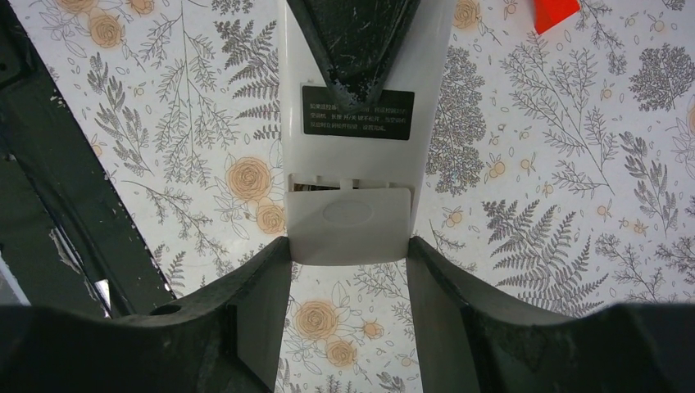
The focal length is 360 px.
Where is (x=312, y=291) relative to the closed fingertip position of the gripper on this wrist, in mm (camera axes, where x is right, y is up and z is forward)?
(-35, -68, 186)

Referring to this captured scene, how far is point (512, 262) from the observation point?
337 mm

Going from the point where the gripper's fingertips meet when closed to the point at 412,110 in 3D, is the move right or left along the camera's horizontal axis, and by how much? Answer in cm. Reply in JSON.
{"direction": "right", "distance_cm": 2.1}

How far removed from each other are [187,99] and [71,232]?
0.163 meters

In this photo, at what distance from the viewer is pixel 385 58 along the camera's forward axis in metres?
0.101

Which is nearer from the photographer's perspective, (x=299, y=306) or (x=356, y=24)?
(x=356, y=24)

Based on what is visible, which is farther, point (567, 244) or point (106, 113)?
point (567, 244)

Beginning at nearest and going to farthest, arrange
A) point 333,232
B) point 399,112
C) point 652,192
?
point 399,112 < point 333,232 < point 652,192

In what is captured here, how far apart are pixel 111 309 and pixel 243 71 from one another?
25.3 cm

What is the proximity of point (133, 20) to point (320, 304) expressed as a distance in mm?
301

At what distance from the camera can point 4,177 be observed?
0.311 metres

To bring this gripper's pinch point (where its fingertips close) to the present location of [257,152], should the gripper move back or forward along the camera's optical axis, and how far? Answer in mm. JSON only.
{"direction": "forward", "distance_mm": 168}

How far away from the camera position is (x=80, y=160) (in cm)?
31.4

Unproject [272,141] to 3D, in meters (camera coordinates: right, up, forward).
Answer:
(-0.070, 0.053, 0.317)

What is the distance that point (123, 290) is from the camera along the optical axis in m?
0.329

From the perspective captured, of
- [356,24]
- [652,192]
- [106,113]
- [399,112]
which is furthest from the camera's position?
[652,192]

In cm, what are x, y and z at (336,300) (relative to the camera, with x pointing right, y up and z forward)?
(-1.4, -9.5, 33.7)

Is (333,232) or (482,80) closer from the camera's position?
(333,232)

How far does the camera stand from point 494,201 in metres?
0.329

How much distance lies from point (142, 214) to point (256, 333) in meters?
0.283

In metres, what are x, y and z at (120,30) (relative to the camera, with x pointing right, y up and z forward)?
(-0.199, 0.146, 0.302)

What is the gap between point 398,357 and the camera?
34.6 cm

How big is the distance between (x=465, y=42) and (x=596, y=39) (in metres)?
0.119

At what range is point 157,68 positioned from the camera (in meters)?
0.306

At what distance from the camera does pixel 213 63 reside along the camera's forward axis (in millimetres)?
307

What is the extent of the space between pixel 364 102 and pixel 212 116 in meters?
0.243

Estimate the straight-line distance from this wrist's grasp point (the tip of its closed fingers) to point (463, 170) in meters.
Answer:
0.209
